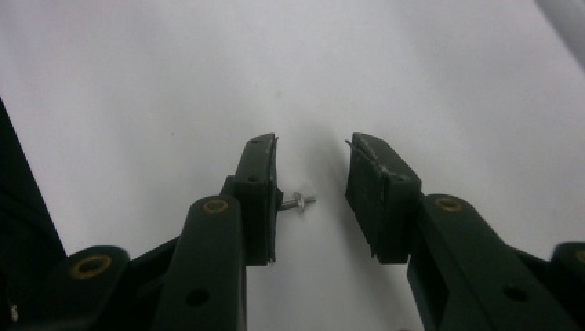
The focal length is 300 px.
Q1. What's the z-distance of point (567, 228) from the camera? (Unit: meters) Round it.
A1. 0.11

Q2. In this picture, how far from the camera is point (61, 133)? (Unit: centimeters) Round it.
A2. 14

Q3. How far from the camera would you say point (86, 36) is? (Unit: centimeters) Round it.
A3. 14

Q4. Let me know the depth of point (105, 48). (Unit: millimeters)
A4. 140

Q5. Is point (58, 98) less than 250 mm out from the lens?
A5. yes

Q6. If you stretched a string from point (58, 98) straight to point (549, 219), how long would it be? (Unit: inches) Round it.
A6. 9

